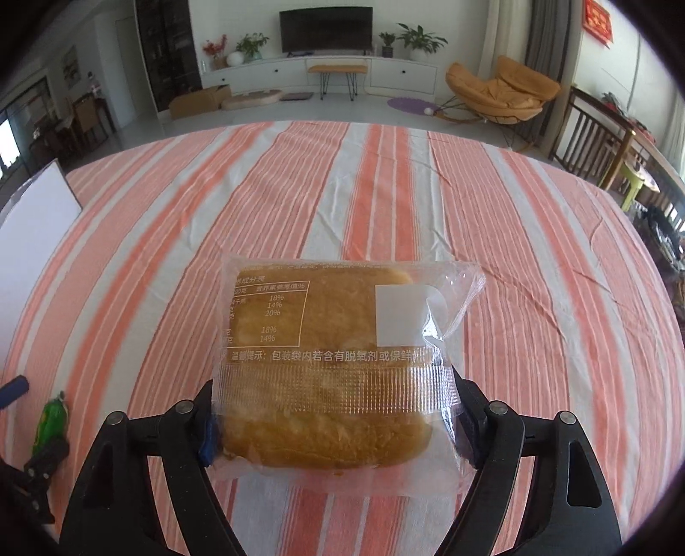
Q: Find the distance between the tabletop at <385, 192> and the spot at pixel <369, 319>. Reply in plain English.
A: They're about 161 mm apart.
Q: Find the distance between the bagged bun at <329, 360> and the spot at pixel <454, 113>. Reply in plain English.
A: They're about 2287 mm apart.
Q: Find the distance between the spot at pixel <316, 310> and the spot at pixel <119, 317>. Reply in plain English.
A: They're about 169 mm apart.
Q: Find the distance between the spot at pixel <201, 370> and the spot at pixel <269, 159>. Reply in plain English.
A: They're about 227 mm apart.
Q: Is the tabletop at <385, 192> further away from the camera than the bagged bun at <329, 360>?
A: yes
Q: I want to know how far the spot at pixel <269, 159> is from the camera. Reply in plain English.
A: Maybe 261 mm.
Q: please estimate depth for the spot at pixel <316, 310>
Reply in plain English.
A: Roughly 95 mm.
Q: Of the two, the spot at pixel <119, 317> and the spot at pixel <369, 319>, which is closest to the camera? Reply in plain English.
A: Going with the spot at pixel <369, 319>.
